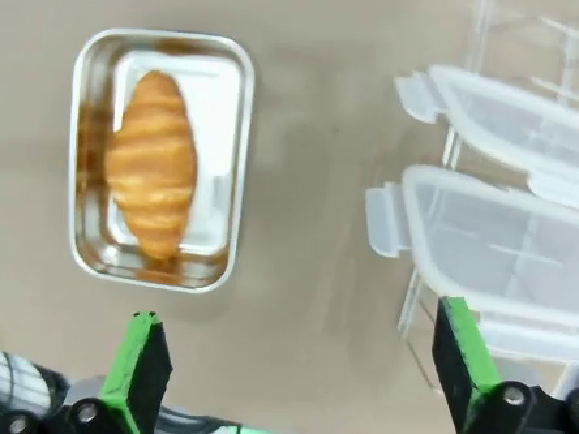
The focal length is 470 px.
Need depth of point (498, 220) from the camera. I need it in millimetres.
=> Roughly 380 mm from the viewpoint.
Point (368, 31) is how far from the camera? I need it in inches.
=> About 13.6 in from the camera.
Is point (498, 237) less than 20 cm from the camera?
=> no
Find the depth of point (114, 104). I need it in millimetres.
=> That's 361 mm.
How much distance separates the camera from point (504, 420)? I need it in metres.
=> Depth: 0.082 m.
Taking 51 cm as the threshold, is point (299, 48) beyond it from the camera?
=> no
